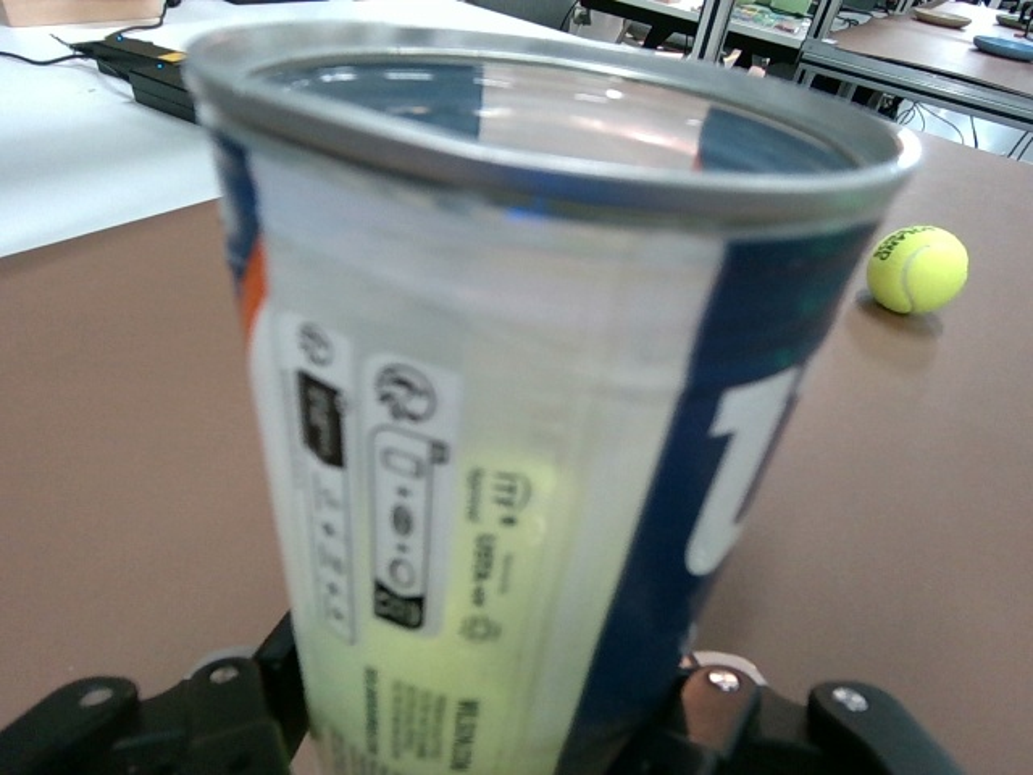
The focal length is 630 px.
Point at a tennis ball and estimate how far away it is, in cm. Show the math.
Location: (919, 268)
Endpoints: (914, 227), (921, 314)
Apparent size = √((921 - 914)² + (314 - 227)²) = 87 px
Actual size ≈ 6.8 cm
Distance from the camera = focal length × actual size / apparent size = 630 × 6.8 / 87 = 49.2 cm
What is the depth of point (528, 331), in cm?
6.7
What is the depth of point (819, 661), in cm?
25.7
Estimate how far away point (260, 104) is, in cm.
6.1
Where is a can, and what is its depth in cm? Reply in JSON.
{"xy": [533, 420], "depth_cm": 7.2}
